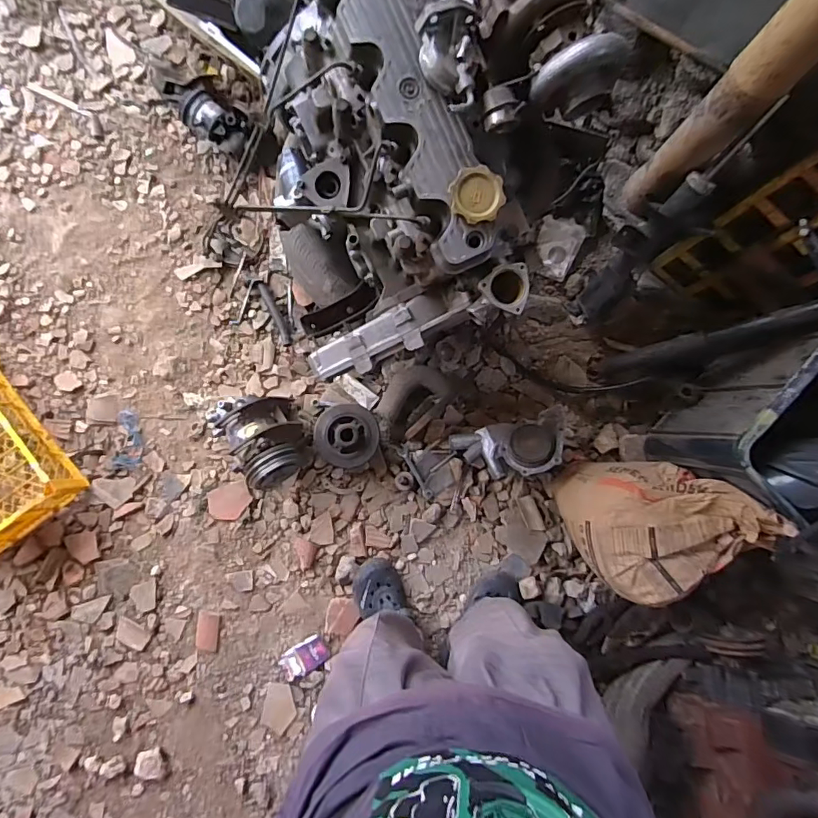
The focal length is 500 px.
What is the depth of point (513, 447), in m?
1.129
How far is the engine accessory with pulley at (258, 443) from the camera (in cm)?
116.3
